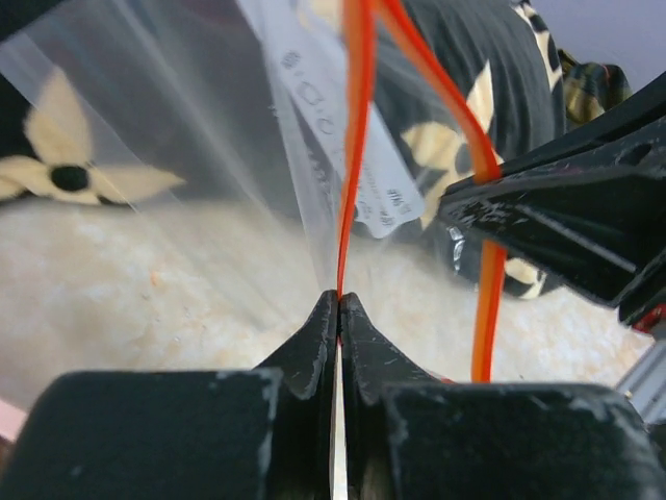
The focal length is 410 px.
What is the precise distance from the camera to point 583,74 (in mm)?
532

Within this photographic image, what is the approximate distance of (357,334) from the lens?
0.336 feet

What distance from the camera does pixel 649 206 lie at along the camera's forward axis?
137mm

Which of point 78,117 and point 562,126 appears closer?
point 78,117

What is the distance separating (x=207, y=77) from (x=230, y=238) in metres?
0.163

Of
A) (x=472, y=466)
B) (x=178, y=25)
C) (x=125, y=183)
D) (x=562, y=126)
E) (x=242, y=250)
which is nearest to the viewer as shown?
(x=472, y=466)

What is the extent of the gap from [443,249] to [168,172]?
0.305 meters

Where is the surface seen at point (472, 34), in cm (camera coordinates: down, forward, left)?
(-20.3, 38.0, -12.7)

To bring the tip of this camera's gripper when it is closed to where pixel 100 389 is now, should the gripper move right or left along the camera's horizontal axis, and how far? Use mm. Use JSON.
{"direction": "left", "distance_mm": 21}

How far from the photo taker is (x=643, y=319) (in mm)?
145

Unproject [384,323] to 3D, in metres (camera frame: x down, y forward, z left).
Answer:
(0.079, 0.442, -0.050)

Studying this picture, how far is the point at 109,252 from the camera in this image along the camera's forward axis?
1.185 ft

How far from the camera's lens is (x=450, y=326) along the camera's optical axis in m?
0.474

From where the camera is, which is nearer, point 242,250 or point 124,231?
point 124,231

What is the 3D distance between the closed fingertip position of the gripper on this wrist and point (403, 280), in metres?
0.335

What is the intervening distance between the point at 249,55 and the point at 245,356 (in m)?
0.252

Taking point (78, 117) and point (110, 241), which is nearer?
point (78, 117)

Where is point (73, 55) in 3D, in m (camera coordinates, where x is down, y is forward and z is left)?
(-0.128, 0.265, 0.175)

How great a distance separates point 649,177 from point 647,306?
0.046 m

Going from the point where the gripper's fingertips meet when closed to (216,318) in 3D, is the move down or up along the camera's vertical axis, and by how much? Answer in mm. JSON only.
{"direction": "down", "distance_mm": 43}

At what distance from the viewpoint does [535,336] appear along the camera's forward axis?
0.521 m

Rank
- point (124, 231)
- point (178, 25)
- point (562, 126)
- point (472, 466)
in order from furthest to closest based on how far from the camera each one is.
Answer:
point (562, 126)
point (124, 231)
point (178, 25)
point (472, 466)

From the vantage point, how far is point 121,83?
282mm

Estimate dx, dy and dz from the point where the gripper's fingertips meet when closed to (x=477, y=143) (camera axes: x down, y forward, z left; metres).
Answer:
(-0.061, 0.008, -0.053)

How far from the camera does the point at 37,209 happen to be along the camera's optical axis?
35.2 centimetres

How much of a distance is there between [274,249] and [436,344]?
209 mm

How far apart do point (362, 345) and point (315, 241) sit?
35.2cm
